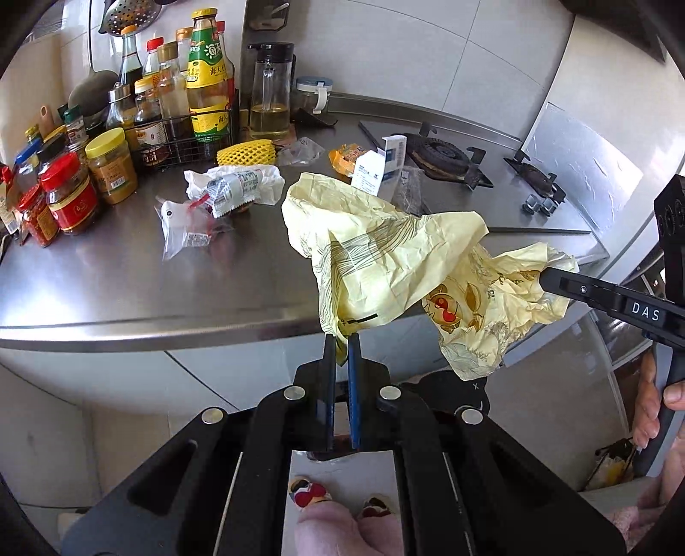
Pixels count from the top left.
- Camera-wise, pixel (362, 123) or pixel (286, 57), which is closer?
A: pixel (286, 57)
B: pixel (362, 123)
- A: pixel (286, 57)
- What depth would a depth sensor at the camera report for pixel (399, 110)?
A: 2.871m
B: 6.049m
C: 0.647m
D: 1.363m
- C: 0.647m
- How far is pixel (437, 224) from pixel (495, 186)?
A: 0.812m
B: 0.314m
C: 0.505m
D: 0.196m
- C: 0.505m
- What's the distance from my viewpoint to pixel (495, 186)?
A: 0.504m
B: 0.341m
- A: 0.504m
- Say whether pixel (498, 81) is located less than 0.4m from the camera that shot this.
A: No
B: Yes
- A: No
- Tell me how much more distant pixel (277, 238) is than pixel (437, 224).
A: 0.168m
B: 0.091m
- A: 0.168m
